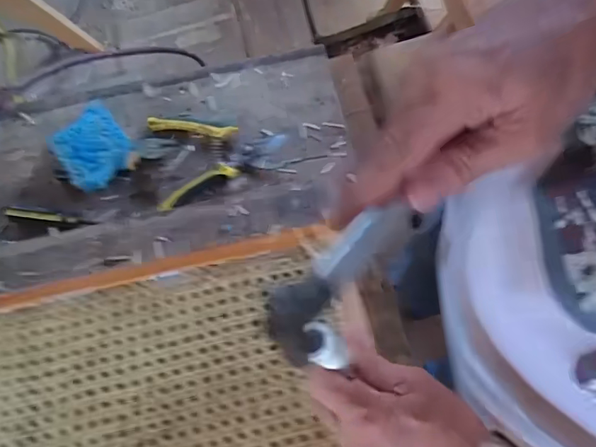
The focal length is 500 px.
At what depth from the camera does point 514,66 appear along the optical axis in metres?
0.232

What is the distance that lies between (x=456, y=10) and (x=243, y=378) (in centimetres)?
116.0

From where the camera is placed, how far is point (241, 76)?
28.04 inches

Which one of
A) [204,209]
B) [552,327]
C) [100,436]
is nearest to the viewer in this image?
[552,327]

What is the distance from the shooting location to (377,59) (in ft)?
5.221

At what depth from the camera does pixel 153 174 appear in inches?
26.19

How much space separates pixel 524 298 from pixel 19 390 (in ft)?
1.477

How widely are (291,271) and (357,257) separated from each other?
0.273 meters

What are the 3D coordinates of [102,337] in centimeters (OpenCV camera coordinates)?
(-19.2, 11.2, 49.5)

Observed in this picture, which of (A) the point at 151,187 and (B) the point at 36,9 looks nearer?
(A) the point at 151,187

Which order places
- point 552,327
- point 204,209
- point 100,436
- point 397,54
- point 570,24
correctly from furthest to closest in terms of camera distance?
point 397,54 → point 204,209 → point 100,436 → point 552,327 → point 570,24

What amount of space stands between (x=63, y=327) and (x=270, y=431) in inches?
9.04

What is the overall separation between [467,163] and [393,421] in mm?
176

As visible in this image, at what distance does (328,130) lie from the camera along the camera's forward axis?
692 millimetres

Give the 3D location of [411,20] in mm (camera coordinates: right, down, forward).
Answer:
(379, -678, 1677)

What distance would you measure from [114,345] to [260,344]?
0.143m

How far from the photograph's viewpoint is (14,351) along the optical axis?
492 millimetres

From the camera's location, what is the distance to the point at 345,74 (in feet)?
5.129

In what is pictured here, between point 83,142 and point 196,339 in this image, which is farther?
point 83,142

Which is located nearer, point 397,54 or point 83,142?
point 83,142

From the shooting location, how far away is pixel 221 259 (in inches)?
20.60

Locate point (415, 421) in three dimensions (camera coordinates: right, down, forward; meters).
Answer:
(0.076, 0.127, 0.323)

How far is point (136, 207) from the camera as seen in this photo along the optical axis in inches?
25.63
